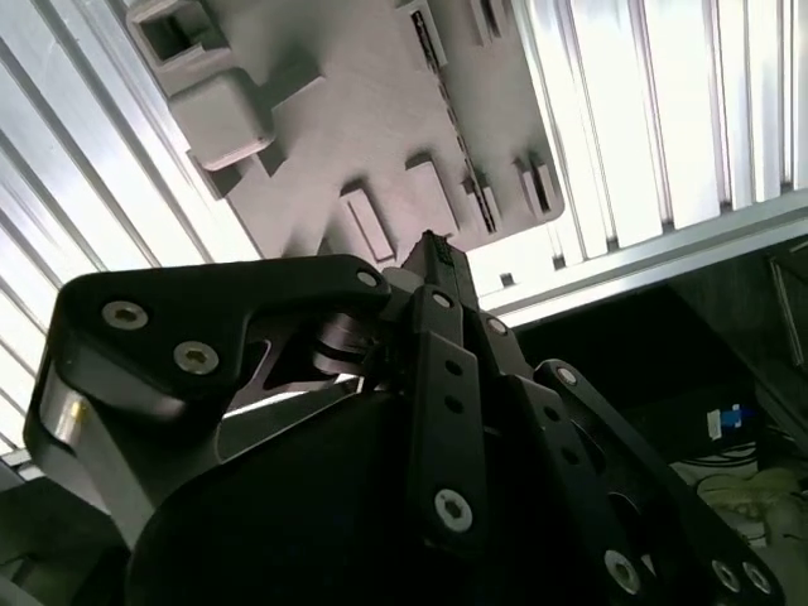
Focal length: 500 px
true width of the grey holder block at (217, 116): 1.1 in
